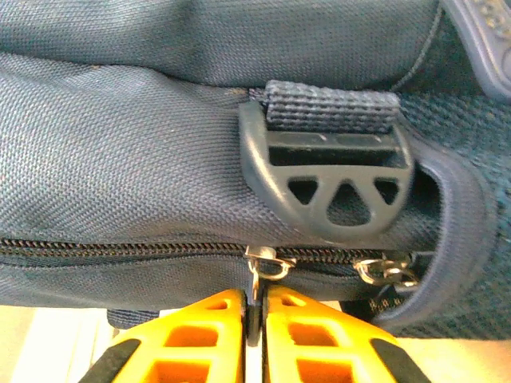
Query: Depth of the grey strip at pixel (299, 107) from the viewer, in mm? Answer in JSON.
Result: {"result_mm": 68}
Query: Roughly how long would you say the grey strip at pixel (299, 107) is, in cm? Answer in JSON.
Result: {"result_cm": 2.9}
